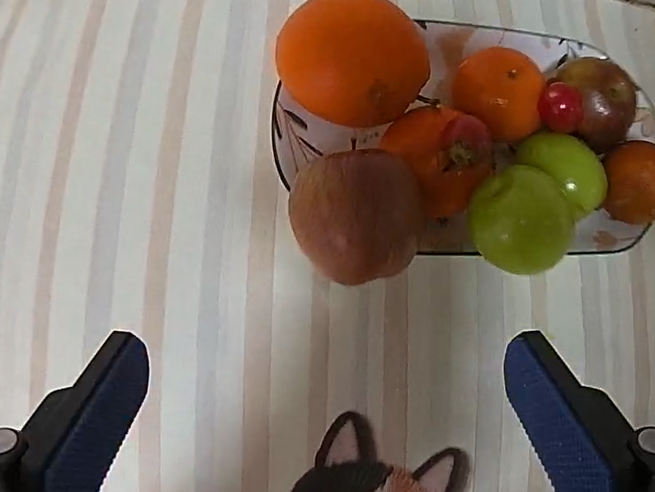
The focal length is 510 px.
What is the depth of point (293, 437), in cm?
27.2
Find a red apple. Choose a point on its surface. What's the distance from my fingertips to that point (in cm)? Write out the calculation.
Where the fingertips would meet: at (322, 327), depth ≈ 13.1 cm
Red apple: at (355, 214), depth ≈ 22.3 cm
Forward = object depth − fingertip depth = 22.3 − 13.1 = 9.2 cm
Right of the fingertips ≈ 1.4 cm
Down from the fingertips ≈ -2.7 cm
Distance = √(forward² + right² + down²) = √(9.2² + 1.4² + (-2.7)²) = 9.7 cm
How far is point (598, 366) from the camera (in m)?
0.289
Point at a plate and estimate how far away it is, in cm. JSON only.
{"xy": [638, 243], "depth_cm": 31.5}
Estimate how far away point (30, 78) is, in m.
0.331
